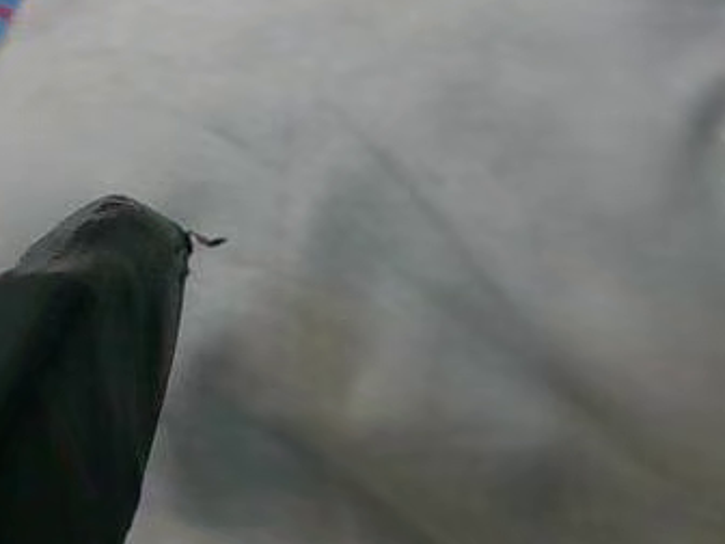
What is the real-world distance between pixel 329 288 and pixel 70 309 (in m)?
0.083

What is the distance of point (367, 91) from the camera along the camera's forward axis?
151 mm

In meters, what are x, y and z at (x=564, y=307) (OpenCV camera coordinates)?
(0.032, 0.006, 0.138)

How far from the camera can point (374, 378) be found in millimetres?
154

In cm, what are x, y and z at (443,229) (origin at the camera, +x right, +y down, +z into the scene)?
(1.4, -0.7, 14.4)

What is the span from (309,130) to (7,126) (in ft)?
0.250

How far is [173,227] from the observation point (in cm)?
10.3

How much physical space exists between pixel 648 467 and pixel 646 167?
48mm

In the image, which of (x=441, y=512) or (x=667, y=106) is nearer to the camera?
(x=667, y=106)

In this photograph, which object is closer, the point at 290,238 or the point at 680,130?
the point at 680,130

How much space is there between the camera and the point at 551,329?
140 millimetres

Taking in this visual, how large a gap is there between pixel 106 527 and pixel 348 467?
0.291 feet

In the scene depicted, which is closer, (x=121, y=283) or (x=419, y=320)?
(x=121, y=283)

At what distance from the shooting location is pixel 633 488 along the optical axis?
14.5cm

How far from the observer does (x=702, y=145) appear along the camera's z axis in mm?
131

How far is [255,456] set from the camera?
0.565 ft

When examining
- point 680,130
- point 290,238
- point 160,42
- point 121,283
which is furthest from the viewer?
point 160,42

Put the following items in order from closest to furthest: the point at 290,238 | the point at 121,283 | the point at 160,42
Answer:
1. the point at 121,283
2. the point at 290,238
3. the point at 160,42

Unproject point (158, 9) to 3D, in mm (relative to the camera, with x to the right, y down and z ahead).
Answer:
(-42, -54, 180)

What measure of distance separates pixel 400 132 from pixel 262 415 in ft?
0.194

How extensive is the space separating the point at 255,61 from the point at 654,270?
0.081 m

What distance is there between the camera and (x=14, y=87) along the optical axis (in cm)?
19.7

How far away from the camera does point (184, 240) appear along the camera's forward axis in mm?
107
